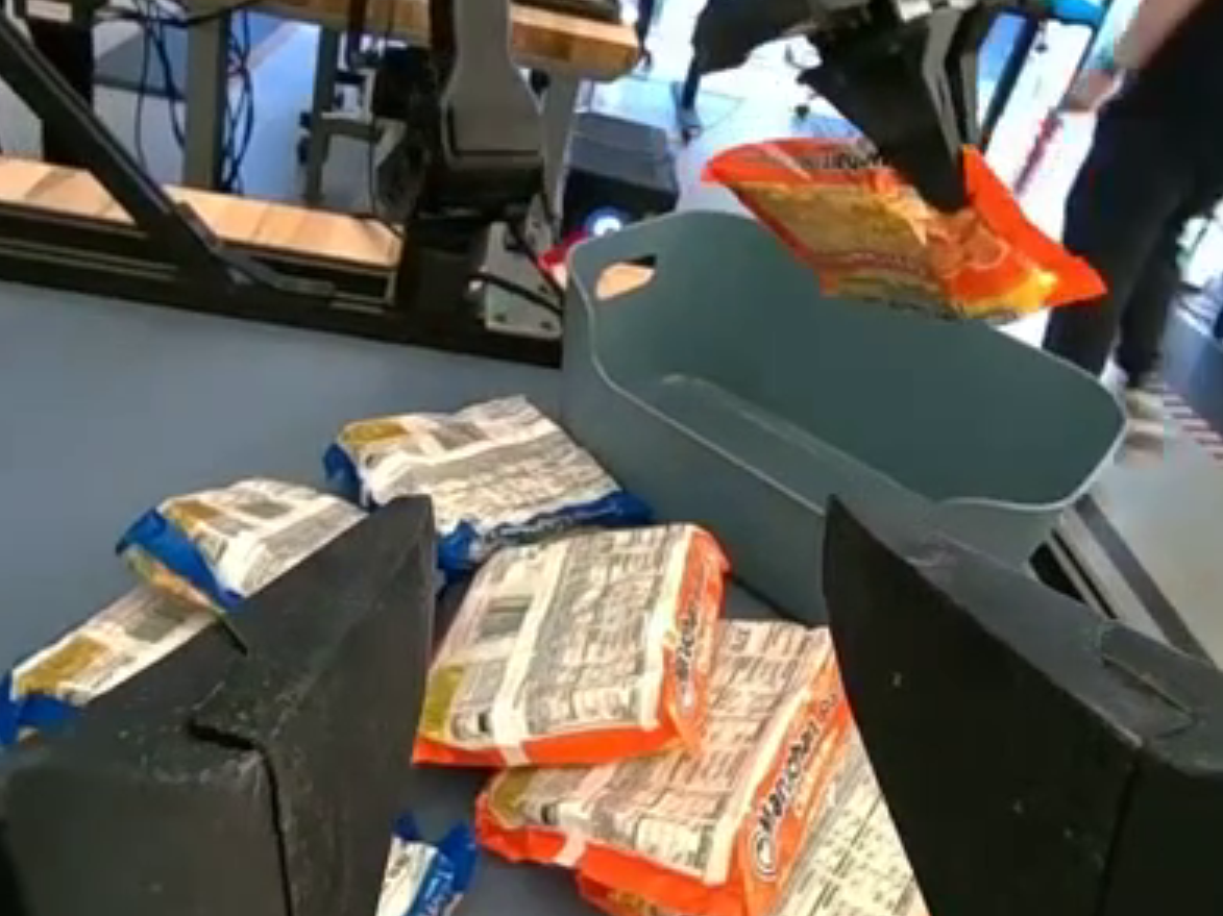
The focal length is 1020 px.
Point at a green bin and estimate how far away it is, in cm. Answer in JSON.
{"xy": [761, 395], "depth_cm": 66.2}
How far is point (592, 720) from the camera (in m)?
0.345
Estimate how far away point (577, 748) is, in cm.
34.7
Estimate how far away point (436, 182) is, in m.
0.601
